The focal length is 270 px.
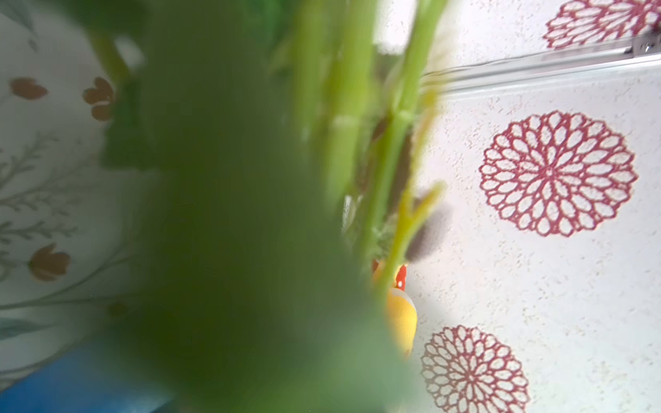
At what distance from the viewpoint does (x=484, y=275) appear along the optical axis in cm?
51.6

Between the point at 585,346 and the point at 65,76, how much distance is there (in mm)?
669

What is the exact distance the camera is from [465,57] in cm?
50.2

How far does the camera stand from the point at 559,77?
1.582 ft

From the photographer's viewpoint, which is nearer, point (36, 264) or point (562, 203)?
point (36, 264)

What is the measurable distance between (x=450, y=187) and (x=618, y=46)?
30.8cm

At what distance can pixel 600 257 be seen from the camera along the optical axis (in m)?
0.458

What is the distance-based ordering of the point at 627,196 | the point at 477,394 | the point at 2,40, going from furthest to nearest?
the point at 477,394 → the point at 627,196 → the point at 2,40

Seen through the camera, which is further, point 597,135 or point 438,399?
point 438,399

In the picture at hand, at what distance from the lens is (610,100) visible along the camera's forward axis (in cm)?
46.3

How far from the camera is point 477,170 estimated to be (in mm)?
532

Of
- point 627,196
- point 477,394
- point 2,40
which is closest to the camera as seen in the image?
point 2,40

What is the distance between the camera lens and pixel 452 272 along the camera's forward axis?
53.7cm

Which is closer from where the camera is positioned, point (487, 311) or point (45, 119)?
point (45, 119)

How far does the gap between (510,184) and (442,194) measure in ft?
0.376

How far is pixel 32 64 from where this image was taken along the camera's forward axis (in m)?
0.075

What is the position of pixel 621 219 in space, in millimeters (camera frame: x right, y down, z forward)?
(455, 19, 451)

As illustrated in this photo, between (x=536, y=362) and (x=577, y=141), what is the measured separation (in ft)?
1.169

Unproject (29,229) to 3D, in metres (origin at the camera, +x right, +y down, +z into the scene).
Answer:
(-0.095, 0.007, 0.077)

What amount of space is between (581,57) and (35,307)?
68.5 cm

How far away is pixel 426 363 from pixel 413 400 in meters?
0.075

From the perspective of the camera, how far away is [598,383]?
451 mm

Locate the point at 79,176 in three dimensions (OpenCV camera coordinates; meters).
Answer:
(-0.088, -0.010, 0.087)
